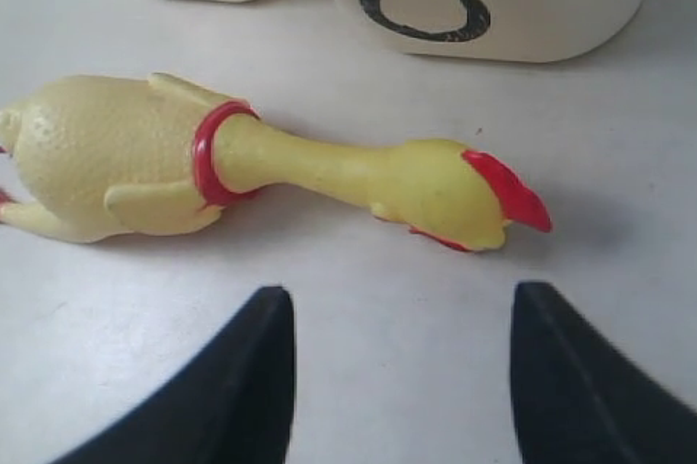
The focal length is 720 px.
**Left/right offset of the yellow rubber chicken located at (x=118, y=156) with respect to the end effector (mm)?**
left by 132

**From the camera, how far is the yellow rubber chicken located at (x=118, y=156) (mm)? Number only.**
345

